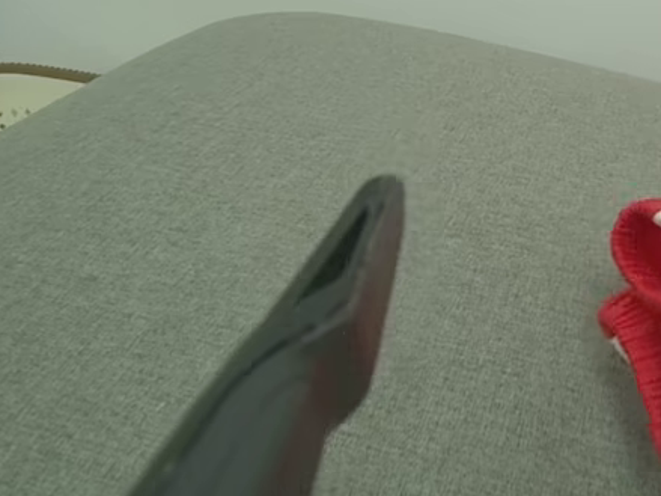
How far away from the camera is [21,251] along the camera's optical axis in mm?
296

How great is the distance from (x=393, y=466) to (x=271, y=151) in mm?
165

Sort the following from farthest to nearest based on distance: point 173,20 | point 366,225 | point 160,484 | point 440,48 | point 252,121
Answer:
point 173,20 → point 440,48 → point 252,121 → point 366,225 → point 160,484

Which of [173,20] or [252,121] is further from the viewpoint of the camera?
[173,20]

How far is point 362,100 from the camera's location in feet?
1.23

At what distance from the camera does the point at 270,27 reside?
1.554 ft

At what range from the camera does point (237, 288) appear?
26.7 cm

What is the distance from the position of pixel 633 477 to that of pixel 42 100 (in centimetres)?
72.5

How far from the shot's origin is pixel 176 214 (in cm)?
30.3

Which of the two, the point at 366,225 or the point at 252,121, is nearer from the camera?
the point at 366,225

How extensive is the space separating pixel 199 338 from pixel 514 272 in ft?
0.34

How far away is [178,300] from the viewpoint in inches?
10.47

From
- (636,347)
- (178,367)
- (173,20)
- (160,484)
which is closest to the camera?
(160,484)

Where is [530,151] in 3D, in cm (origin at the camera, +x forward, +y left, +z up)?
(32.6, -8.9, 4.3)

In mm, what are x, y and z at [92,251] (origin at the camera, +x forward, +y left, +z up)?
(291, 81, 1)

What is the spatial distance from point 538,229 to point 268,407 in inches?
8.68

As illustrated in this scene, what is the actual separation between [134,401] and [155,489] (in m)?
0.17

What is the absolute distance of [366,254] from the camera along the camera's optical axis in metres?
0.09

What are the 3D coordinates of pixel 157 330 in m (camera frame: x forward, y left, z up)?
(0.257, 0.052, -0.024)

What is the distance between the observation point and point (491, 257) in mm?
269

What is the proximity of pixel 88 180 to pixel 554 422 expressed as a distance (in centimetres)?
21.2

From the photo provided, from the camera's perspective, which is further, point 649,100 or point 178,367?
point 649,100

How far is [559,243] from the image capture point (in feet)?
0.90
